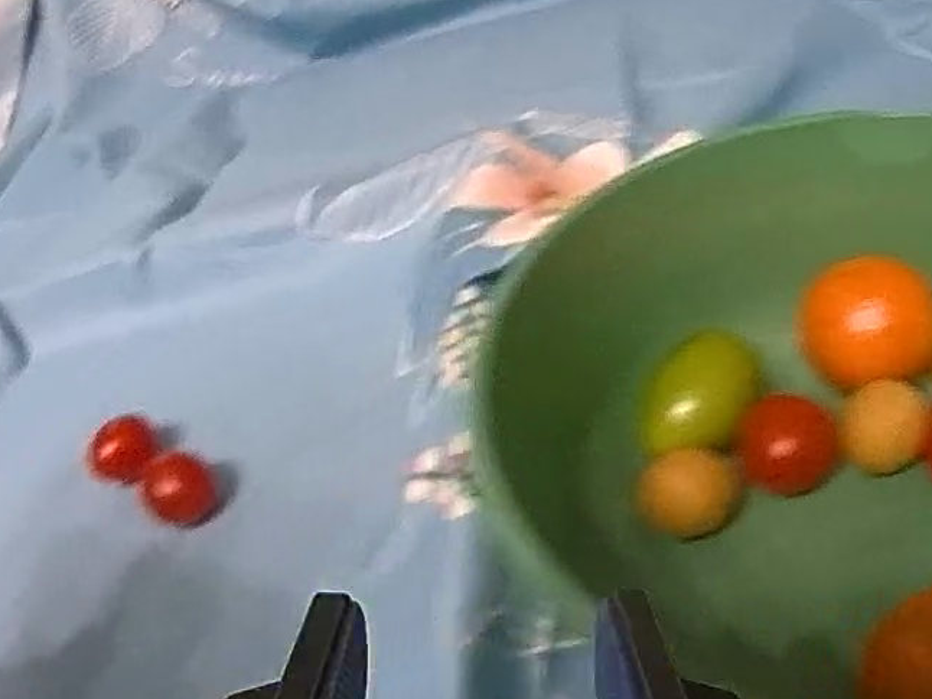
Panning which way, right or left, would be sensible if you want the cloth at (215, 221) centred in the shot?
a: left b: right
a

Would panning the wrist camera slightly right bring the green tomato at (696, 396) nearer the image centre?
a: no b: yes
b

